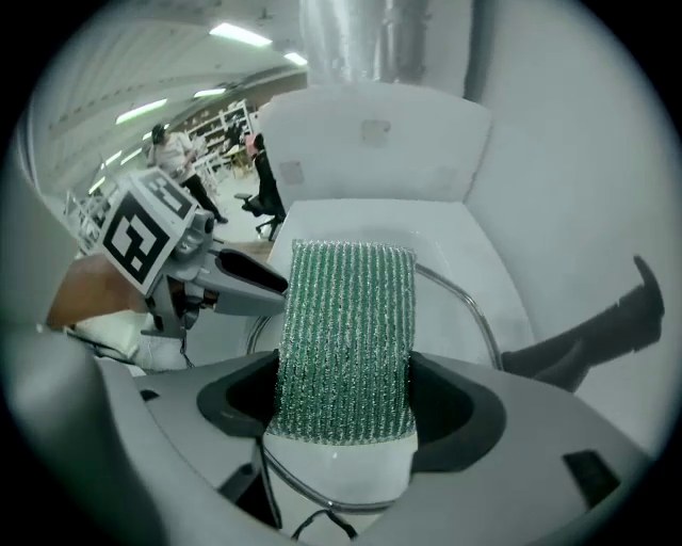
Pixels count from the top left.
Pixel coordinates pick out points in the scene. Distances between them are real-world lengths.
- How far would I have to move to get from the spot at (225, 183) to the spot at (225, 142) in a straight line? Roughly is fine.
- 119 cm
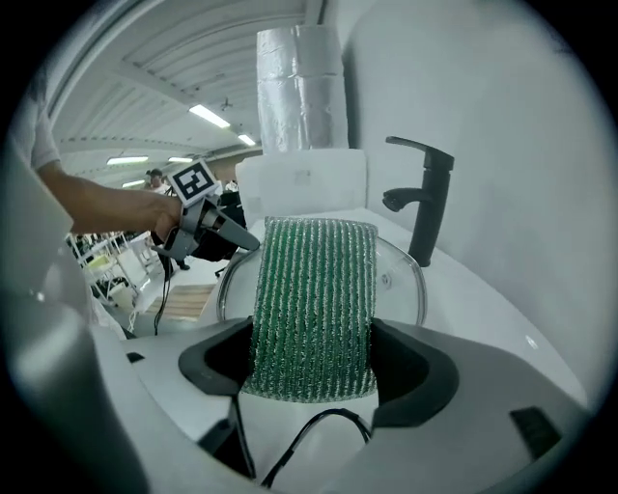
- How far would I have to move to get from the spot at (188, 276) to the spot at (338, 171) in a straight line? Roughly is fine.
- 281 cm
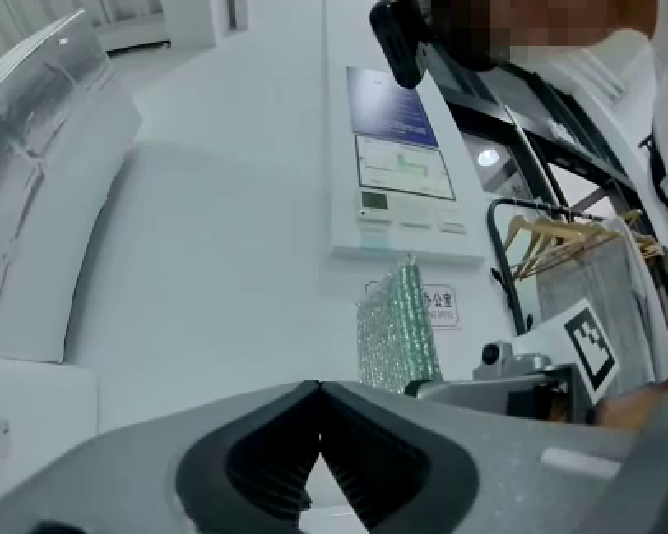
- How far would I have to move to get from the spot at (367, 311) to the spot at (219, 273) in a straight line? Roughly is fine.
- 42 cm
